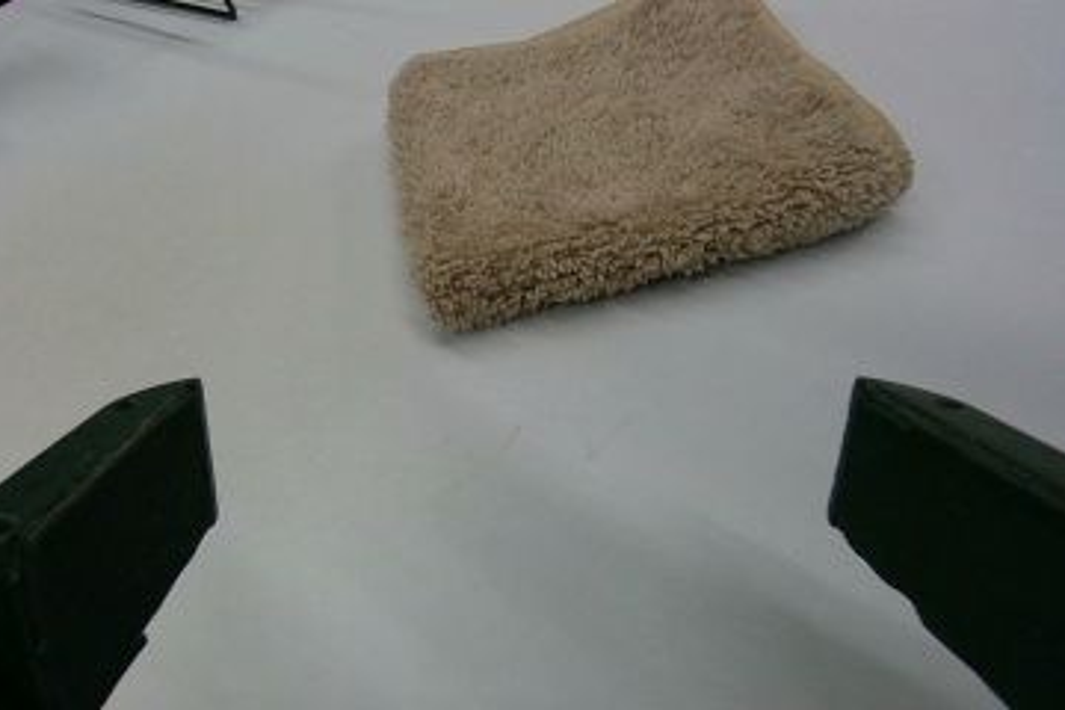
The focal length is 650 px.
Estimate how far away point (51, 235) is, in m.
0.268
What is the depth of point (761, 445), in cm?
13.5
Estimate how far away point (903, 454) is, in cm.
7.6
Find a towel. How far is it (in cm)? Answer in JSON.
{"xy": [640, 158], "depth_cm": 18.1}
